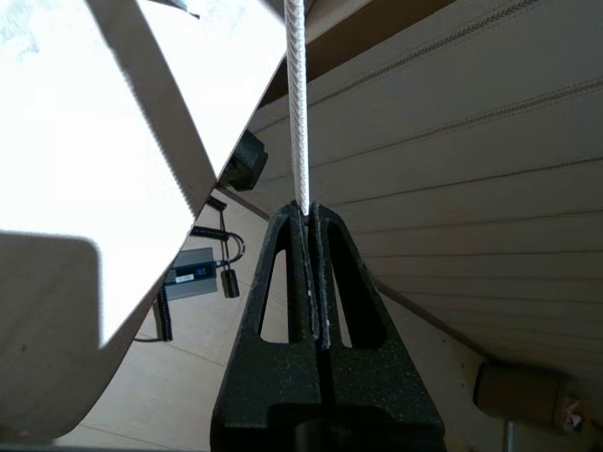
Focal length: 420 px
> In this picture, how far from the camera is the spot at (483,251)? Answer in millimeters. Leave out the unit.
887
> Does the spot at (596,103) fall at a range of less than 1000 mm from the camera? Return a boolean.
True
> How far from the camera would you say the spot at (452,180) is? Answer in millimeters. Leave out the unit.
697
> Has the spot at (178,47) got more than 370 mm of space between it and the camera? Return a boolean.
False
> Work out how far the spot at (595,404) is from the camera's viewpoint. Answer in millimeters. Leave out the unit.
1838
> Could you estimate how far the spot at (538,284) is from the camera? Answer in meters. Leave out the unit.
0.947
